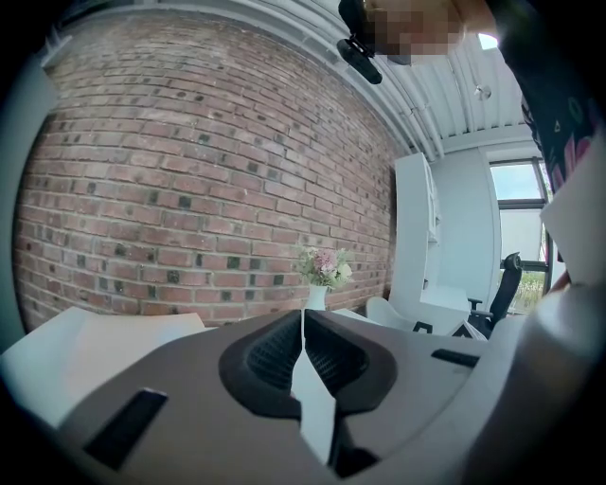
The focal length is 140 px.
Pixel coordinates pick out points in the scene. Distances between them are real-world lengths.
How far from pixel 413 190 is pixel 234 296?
1406 millimetres

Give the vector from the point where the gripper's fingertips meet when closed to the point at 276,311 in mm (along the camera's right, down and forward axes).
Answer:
(-115, 248, 458)

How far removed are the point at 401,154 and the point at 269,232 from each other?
1921 millimetres

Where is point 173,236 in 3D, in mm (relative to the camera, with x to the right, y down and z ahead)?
(-407, -13, 366)

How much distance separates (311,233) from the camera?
665 millimetres

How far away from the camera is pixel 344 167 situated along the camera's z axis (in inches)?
31.19

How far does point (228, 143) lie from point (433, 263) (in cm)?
213.4

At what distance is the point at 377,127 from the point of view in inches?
43.33

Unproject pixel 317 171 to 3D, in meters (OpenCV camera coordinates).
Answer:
(0.077, -0.344, 0.678)

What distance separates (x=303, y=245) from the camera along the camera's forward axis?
0.640 m

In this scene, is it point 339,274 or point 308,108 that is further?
point 308,108

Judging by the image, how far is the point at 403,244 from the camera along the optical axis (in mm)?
1015

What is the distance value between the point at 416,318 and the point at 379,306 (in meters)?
0.353

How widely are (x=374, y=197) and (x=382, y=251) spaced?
43.4 centimetres

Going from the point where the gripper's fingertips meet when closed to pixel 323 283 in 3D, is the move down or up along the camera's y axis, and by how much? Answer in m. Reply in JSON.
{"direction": "down", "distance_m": 0.075}

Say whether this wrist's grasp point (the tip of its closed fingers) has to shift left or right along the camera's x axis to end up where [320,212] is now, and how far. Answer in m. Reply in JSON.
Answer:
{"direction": "right", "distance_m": 0.082}

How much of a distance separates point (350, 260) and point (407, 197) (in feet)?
2.551

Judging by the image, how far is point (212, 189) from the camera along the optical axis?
428 mm

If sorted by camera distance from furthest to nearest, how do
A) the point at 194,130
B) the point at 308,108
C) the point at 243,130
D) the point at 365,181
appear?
the point at 365,181
the point at 308,108
the point at 243,130
the point at 194,130

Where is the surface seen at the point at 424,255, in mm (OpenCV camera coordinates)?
(902, 111, 867)

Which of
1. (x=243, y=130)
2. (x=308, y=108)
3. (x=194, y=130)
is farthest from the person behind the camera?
(x=308, y=108)

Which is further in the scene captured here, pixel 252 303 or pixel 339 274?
pixel 252 303

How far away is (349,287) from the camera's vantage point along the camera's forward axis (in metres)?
0.841

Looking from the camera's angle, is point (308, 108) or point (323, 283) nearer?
point (323, 283)

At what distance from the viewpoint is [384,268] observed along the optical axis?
43.95 inches

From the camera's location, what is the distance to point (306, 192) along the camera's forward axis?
2.104 ft

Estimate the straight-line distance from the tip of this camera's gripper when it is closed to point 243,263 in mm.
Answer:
445
